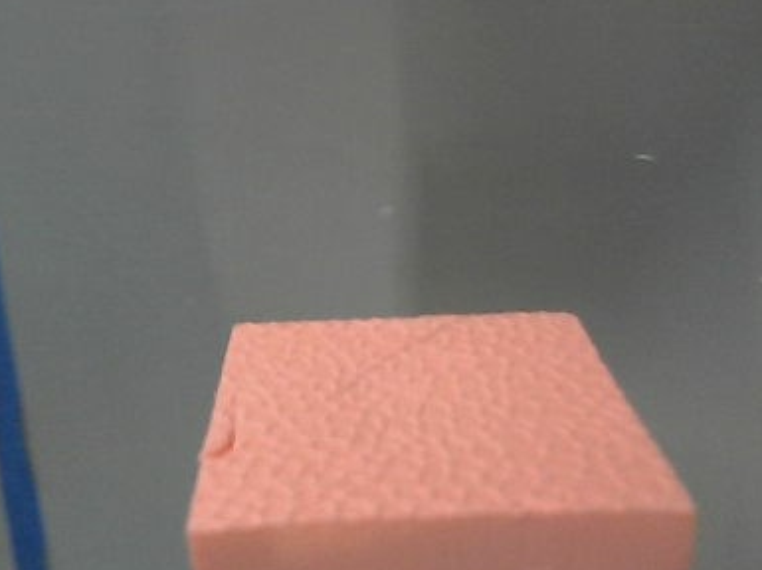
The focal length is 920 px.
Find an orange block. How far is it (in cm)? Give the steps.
Pixel: (440, 515)
Edge pixels: (192, 508), (691, 508)
Size in the image = 691 - 192 = 499 px
Real size ≈ 5.7 cm
Distance from the camera = focal length · real size / size in the image = 920 · 5.7 / 499 = 10.5 cm
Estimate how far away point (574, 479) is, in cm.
10.8
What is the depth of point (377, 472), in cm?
10.9
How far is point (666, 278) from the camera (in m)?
0.23
